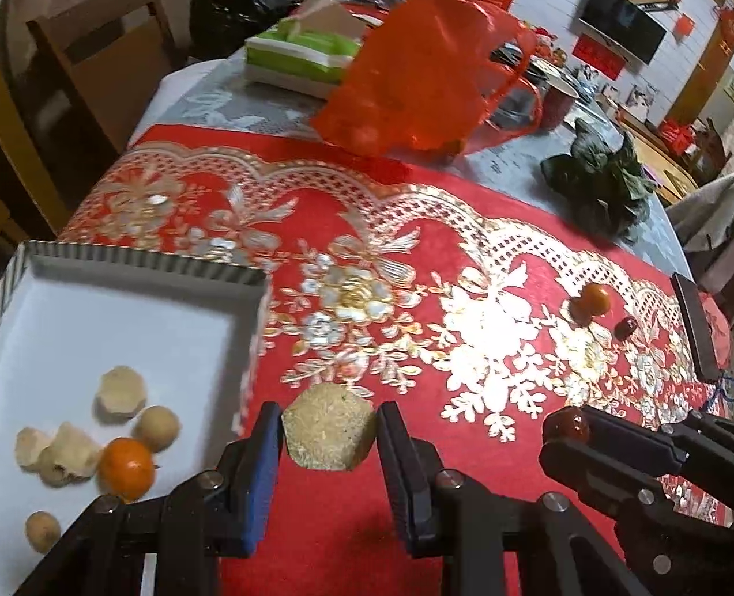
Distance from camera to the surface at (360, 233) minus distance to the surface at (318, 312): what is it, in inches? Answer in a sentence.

Compared with the surface at (318, 312), the surface at (360, 233) is farther from the lens by 1.7 inches.

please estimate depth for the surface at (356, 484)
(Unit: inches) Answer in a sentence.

Measured from the camera, the surface at (356, 484) is 7.5 inches away.

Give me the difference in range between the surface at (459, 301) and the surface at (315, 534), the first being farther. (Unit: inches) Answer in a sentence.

Along the optical axis, the surface at (459, 301) is offset behind the surface at (315, 534) by 4.0 inches.

